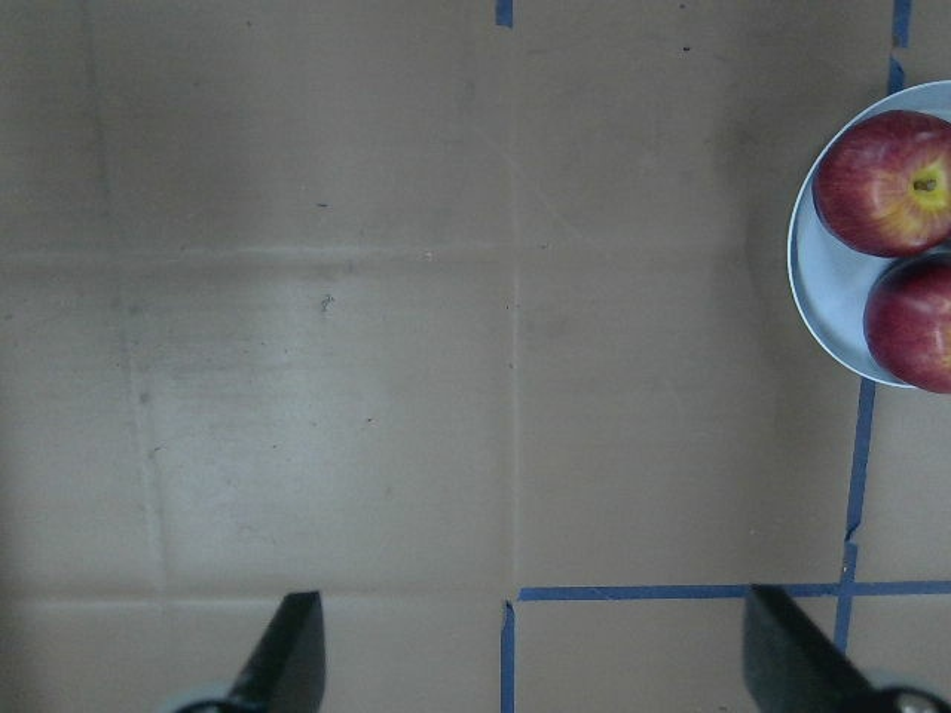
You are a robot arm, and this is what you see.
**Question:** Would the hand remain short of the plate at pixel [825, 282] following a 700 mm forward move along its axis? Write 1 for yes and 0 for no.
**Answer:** 0

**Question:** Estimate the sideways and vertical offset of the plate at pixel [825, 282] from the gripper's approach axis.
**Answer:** 20.3 cm right, 7.7 cm up

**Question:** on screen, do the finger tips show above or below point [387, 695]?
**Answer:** above

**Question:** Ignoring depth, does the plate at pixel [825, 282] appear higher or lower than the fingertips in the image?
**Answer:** higher

